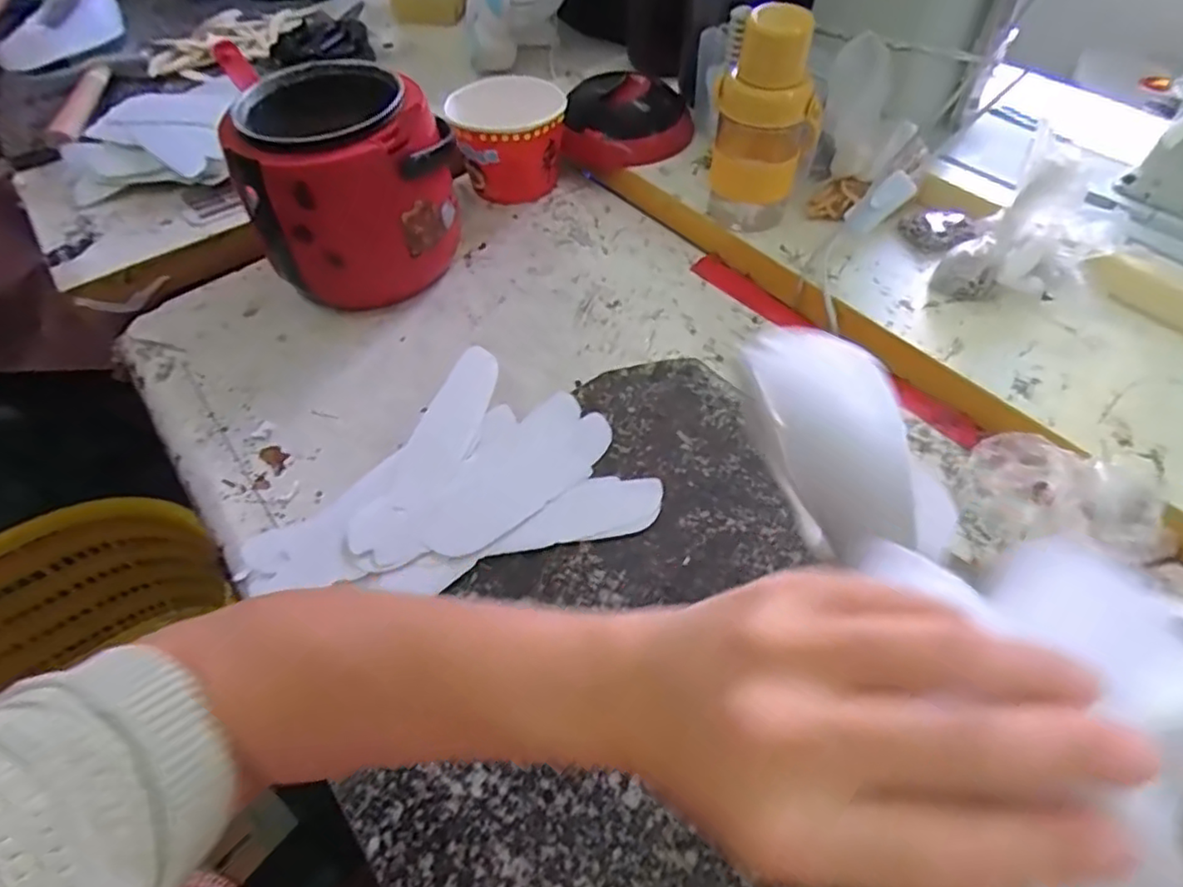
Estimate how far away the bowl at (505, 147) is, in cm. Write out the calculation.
Opposite edges: (505, 75), (505, 204)
True size ~ 14.7 cm
Size in pixels = 204 - 75 = 129 px
Focal length ~ 670 px
Distance from the camera = focal length * true size / size in pixels = 670 * 14.7 / 129 = 76.3 cm
